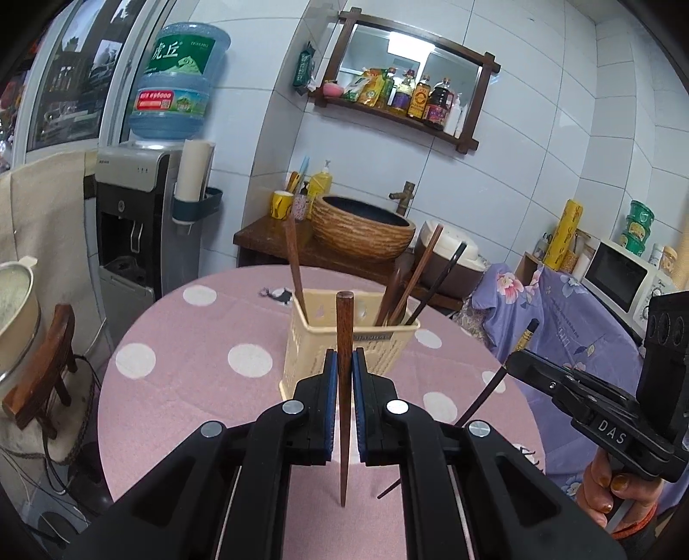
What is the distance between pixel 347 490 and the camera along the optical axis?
23.8 cm

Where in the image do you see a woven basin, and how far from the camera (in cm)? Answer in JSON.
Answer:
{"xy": [361, 232], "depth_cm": 78.7}

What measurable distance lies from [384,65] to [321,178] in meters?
0.629

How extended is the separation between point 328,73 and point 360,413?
1.266 metres

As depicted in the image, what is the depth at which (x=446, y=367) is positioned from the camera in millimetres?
494

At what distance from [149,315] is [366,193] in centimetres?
100.6

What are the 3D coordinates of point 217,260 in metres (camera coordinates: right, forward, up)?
(-0.482, 0.909, 0.106)

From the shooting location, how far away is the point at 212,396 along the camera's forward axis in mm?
295

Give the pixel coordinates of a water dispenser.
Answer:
[142, 215]

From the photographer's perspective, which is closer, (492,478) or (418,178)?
(492,478)

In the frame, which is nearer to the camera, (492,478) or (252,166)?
(492,478)

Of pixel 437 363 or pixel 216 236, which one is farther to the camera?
pixel 216 236

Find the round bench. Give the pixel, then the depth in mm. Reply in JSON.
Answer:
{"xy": [193, 379], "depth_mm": 306}

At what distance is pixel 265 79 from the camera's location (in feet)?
1.992

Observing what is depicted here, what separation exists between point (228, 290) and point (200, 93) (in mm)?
597

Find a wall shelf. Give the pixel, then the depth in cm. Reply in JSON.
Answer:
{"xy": [399, 118], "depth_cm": 90.2}

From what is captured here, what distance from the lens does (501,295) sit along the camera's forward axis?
30.97 inches

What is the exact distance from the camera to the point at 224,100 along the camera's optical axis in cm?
64.0

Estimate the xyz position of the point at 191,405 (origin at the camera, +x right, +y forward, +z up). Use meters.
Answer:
(-0.195, 0.270, -0.149)

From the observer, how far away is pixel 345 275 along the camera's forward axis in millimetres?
731

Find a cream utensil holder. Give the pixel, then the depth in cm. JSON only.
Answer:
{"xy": [308, 353], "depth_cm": 25.8}

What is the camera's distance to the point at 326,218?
32.29 inches
